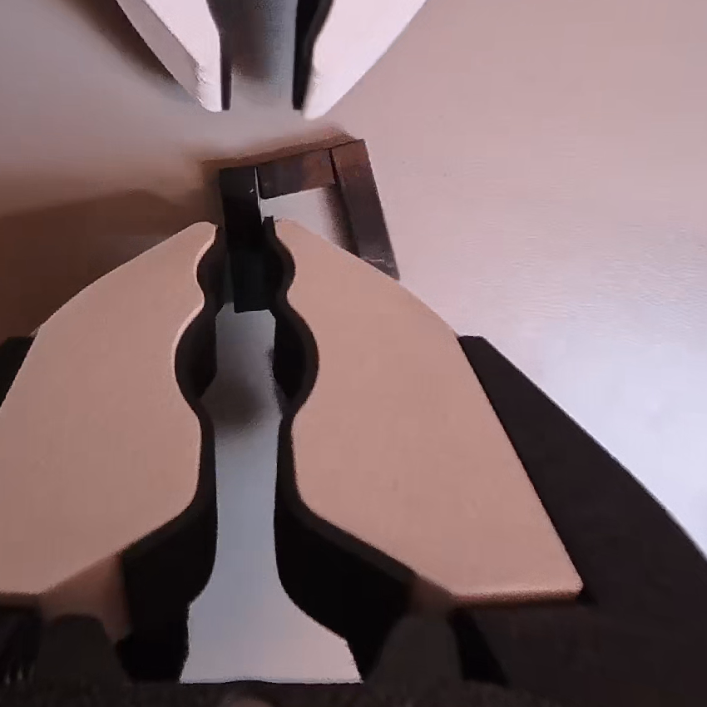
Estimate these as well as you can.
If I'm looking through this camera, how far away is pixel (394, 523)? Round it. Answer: 7cm
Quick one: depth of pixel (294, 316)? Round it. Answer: 10cm
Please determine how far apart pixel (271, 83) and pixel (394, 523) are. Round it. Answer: 10cm
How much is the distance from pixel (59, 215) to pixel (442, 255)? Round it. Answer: 9cm
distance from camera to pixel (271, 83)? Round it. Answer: 14cm
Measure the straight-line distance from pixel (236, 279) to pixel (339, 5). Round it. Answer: 6cm
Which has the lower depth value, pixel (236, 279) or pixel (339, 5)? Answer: Pixel (339, 5)
